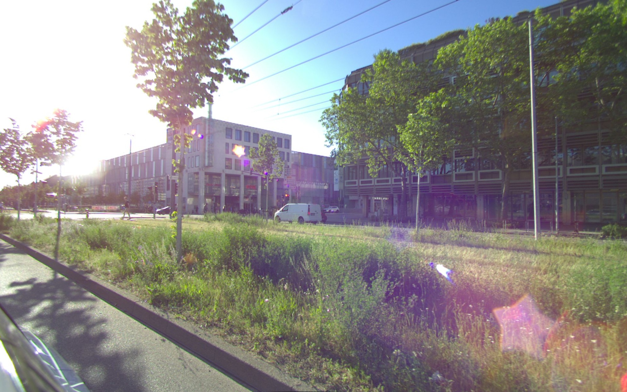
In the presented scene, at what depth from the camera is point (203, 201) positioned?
72.0 m

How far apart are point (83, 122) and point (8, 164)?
1048cm

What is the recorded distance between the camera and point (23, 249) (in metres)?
10.3

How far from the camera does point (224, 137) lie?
250ft

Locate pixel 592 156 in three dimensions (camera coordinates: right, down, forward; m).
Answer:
(29.37, -3.89, 33.74)

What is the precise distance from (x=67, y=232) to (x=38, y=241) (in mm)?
1835

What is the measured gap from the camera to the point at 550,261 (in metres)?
7.38

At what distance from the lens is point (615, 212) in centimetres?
3327

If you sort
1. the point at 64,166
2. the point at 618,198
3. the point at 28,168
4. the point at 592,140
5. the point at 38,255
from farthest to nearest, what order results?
1. the point at 618,198
2. the point at 592,140
3. the point at 28,168
4. the point at 64,166
5. the point at 38,255

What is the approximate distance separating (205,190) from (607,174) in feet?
227

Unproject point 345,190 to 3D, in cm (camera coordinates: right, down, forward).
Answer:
(519, -54, 4636)

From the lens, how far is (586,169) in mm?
29679

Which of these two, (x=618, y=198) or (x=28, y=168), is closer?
(x=28, y=168)

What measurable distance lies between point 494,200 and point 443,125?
28861 millimetres

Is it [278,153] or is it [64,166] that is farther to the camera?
[278,153]

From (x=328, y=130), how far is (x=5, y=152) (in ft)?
90.4

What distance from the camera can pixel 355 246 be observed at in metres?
9.98

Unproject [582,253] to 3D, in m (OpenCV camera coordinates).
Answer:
(7.68, 1.59, 9.15)

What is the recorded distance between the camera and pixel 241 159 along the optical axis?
79.1 meters

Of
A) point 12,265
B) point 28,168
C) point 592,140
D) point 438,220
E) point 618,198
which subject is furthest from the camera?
point 438,220

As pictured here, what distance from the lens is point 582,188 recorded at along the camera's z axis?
29837mm

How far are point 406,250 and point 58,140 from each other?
14131 mm

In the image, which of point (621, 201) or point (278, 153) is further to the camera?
point (621, 201)
